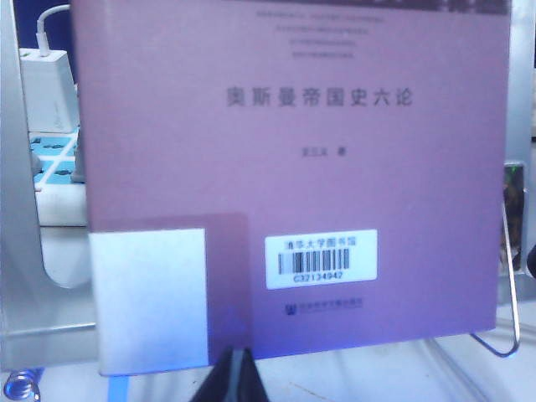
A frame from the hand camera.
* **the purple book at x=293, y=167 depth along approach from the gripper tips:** 52 mm
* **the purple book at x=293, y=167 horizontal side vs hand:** right
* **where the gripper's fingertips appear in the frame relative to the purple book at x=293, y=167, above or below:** below
